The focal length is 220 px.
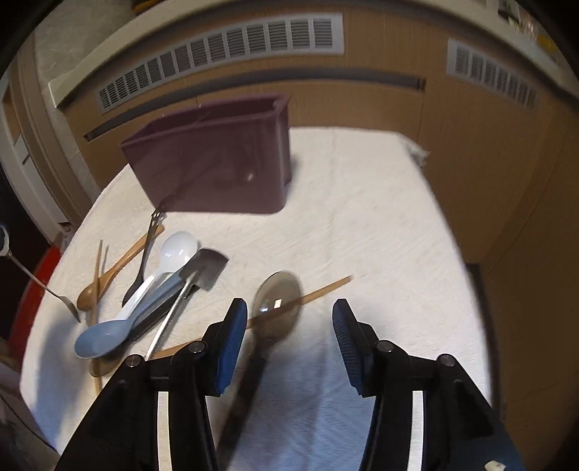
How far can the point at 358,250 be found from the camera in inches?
7.25

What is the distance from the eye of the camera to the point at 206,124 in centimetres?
15.1

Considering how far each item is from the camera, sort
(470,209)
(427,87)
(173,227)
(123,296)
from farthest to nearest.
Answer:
(470,209) → (427,87) → (173,227) → (123,296)

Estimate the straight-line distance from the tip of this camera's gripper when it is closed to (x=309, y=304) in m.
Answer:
0.033

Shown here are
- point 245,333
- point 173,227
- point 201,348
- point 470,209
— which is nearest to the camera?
point 201,348

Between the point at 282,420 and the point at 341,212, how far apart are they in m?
0.187

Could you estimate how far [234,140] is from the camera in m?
0.162

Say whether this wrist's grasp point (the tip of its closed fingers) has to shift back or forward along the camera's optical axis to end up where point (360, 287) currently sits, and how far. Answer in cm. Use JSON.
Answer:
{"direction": "forward", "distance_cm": 3.3}

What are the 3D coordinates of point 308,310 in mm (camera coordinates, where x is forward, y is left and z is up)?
(155, -15, -46)

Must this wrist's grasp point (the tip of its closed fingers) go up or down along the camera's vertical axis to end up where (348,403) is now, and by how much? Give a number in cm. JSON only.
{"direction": "down", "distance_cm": 6.1}

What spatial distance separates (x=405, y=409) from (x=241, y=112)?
0.265 m

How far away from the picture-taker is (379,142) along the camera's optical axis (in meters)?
0.316

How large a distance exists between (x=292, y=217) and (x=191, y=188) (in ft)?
0.360

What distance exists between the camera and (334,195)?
23.4 cm

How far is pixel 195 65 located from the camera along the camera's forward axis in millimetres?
288

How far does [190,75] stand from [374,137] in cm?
36.5

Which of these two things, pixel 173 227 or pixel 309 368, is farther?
pixel 173 227

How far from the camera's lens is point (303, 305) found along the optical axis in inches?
6.20

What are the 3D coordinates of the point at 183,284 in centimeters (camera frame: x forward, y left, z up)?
(17.0, 8.7, -3.3)

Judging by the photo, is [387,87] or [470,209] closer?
[387,87]

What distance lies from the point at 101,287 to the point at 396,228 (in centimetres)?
31.3

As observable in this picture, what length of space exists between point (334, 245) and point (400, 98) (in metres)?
0.324

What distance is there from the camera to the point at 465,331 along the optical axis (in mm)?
123

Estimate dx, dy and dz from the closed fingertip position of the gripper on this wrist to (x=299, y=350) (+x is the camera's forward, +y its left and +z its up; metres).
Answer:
(0.008, -0.007, -0.033)

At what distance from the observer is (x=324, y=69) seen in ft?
0.946

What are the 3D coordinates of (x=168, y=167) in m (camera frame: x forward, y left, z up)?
(0.192, 0.121, 0.079)

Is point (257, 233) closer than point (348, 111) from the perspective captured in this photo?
Yes
